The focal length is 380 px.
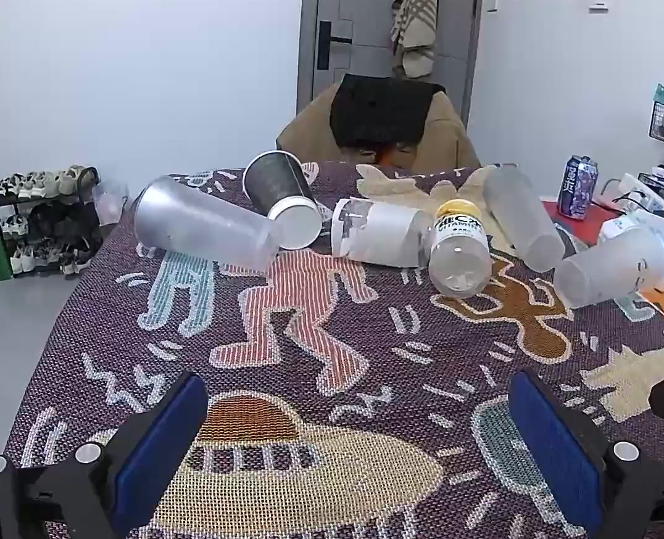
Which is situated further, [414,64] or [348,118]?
[414,64]

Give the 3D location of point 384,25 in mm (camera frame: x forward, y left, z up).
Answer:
(1516, -232, 1155)

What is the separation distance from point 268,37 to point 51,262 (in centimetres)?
155.9

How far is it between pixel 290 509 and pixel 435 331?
20.0 cm

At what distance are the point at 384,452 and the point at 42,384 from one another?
0.253 m

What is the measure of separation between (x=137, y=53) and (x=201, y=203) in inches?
61.68

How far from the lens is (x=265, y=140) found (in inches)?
68.40

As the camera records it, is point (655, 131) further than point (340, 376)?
Yes

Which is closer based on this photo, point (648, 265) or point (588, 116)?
point (648, 265)

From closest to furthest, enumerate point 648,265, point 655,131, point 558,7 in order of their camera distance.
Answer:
1. point 648,265
2. point 655,131
3. point 558,7

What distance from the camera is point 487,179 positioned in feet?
1.770

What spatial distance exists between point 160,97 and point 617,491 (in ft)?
6.269

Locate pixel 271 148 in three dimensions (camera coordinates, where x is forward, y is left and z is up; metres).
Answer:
(1.763, 0.299, 0.583)

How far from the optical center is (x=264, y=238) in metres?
0.370

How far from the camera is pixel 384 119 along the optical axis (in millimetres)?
1020

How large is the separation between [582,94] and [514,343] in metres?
1.196

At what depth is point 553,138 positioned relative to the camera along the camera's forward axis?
47.34 inches

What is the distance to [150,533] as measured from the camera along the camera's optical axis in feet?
0.519

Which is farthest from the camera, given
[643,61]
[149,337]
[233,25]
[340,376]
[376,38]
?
[376,38]

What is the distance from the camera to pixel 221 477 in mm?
196

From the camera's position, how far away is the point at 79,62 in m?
1.323

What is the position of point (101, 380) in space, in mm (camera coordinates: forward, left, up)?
(245, 179, -85)

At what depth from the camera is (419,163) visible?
0.999 metres
